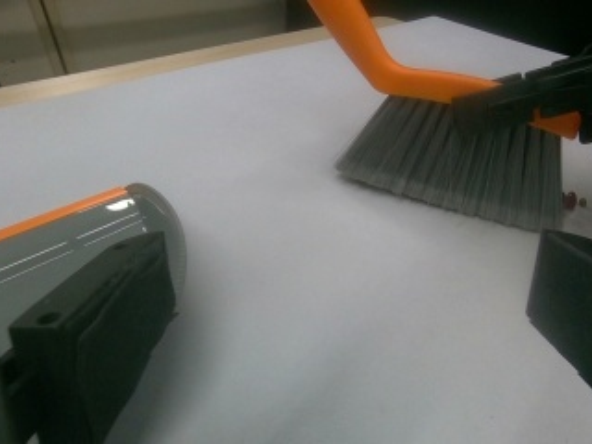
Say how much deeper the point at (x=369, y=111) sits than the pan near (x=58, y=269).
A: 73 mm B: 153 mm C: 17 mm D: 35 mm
B
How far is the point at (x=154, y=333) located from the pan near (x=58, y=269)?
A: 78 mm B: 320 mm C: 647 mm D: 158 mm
D
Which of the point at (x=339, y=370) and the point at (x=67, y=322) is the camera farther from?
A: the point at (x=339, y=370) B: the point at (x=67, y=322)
A
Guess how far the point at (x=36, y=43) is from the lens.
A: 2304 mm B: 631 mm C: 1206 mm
C
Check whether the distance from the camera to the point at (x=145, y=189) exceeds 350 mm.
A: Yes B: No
B
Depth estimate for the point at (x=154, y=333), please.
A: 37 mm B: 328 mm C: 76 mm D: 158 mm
C
